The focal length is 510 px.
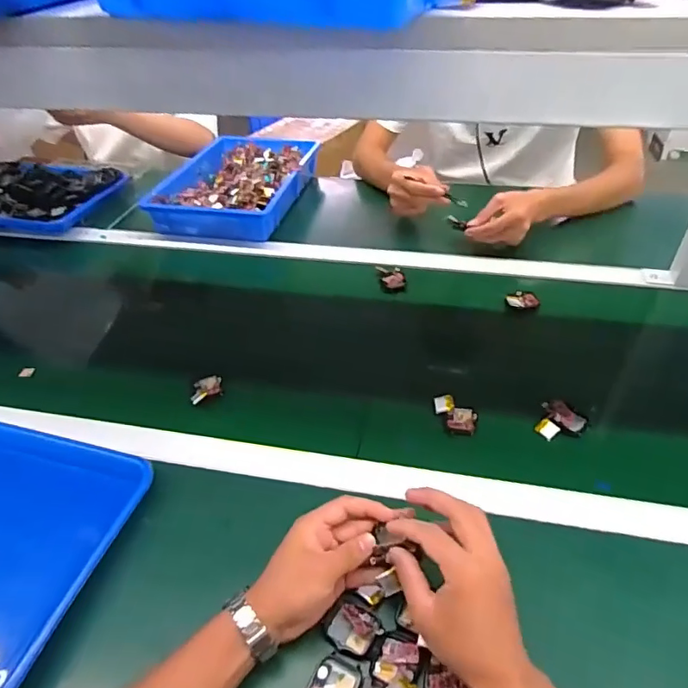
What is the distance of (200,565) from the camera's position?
20.80 inches

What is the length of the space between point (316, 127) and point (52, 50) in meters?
2.320

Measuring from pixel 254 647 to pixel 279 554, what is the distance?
0.069m

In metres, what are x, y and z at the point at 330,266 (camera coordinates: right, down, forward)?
(-0.023, -0.132, 0.887)

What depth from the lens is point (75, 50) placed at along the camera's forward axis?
1.112 feet

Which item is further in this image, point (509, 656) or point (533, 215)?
point (533, 215)

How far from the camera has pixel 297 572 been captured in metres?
0.411

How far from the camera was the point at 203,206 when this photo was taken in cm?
93.9

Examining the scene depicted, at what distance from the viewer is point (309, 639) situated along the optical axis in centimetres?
42.5

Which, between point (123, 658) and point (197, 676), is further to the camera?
point (123, 658)

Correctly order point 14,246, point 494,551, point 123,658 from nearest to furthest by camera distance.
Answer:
point 494,551
point 123,658
point 14,246

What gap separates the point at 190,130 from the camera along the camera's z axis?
44.30 inches

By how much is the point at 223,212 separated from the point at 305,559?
2.166ft

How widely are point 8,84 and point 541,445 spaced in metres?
0.585

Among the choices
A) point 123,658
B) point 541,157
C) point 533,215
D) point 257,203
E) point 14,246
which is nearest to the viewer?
point 123,658

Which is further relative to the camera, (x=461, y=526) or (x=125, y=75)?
(x=461, y=526)

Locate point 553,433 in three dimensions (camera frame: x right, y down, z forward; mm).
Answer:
(237, 101, 572)

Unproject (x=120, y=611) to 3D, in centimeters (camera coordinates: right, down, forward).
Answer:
(-20.9, 25.0, 47.5)

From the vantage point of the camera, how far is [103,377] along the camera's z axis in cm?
102.5

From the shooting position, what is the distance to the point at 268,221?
0.895 meters

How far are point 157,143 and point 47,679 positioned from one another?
972 mm

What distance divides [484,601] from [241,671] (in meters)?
0.191

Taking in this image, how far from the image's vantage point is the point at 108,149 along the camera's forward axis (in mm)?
1218
